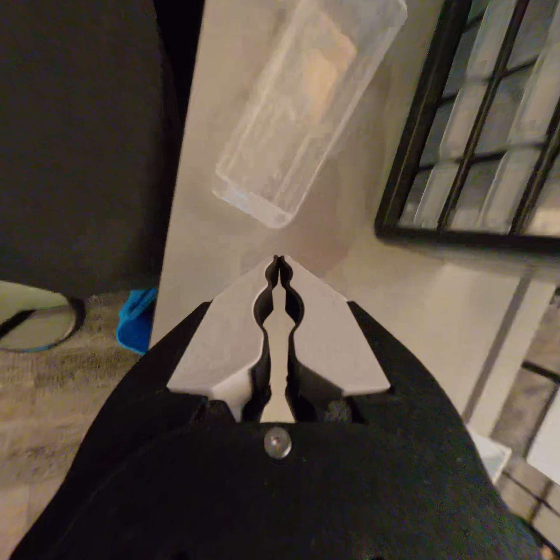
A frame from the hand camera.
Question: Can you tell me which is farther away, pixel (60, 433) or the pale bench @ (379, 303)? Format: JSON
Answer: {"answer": "pixel (60, 433)"}

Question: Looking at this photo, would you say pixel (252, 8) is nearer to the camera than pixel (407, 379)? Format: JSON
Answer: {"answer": false}

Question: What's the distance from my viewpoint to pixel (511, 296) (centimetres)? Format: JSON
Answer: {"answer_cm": 42.2}

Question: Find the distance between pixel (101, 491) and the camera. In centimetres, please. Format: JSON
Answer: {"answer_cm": 4.2}

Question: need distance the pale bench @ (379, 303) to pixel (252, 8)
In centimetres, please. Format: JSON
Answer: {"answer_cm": 27.7}

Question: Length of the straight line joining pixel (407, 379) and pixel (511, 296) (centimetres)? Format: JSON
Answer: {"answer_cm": 52.0}

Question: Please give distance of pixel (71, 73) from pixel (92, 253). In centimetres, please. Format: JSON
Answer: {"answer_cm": 11.3}

